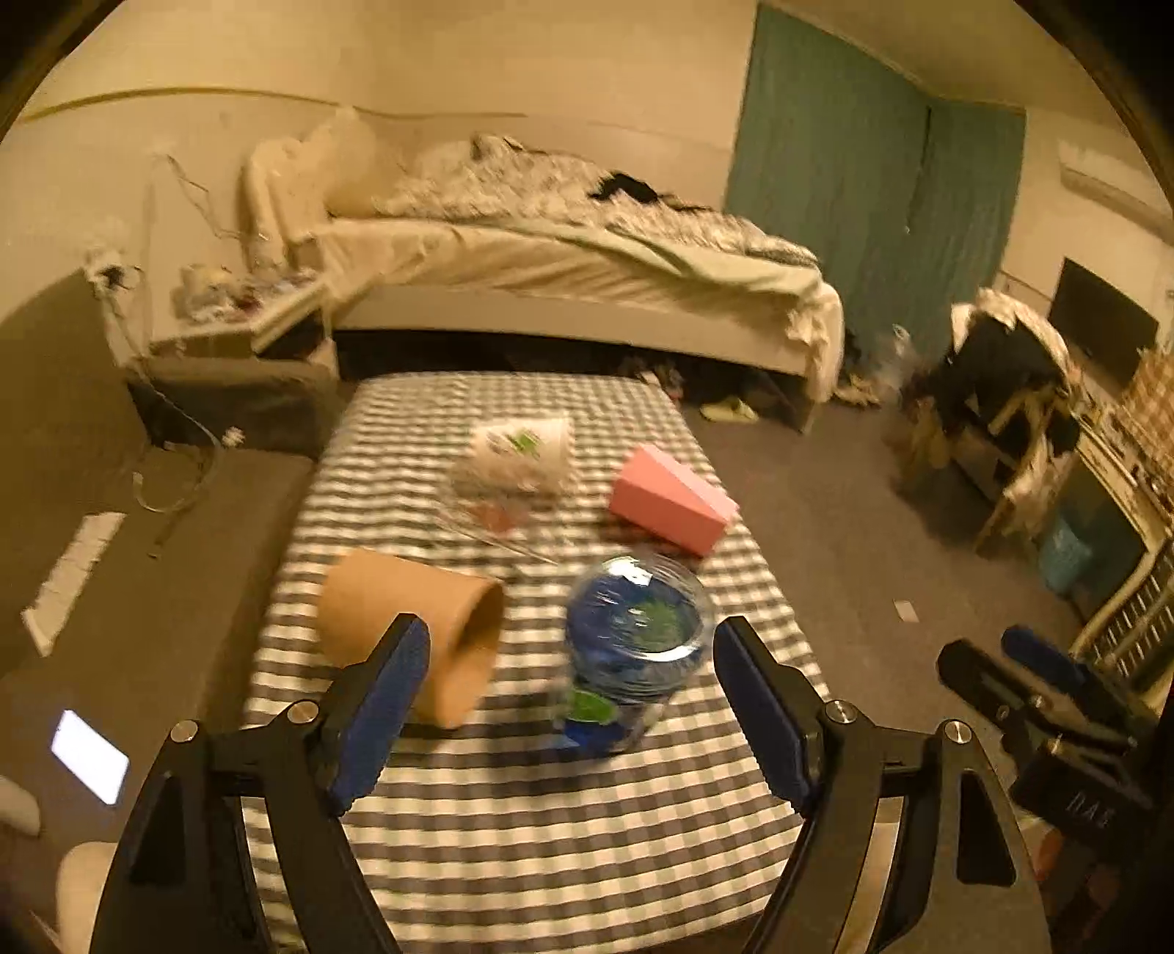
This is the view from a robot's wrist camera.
[request] Is the pink wedge-shaped box small enough across to fit a 0.1m opening? Answer yes or no.
[reply] Yes
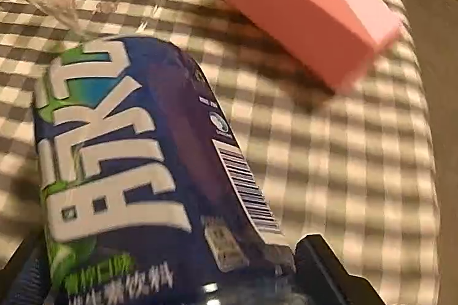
[request] Is the blue label small enough across to fit a 0.04m opening? Answer yes or no.
[reply] No
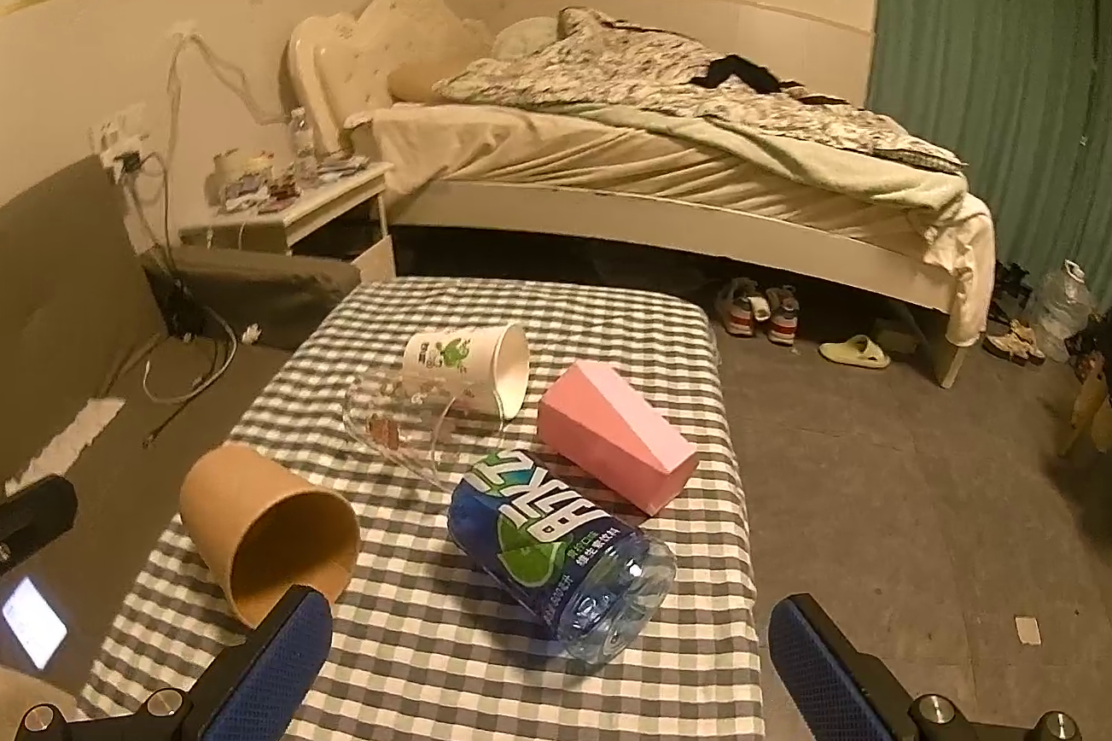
[request] Is the white printed paper cup at (479, 363) small enough across to fit a 0.04m opening? Answer yes or no.
[reply] No
